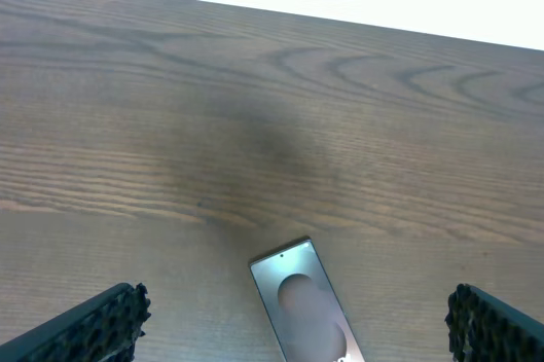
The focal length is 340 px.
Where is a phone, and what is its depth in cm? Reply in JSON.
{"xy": [317, 339], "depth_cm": 34.9}
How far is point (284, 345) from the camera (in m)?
0.35
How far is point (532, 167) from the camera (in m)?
0.48
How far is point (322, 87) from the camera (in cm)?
48.5
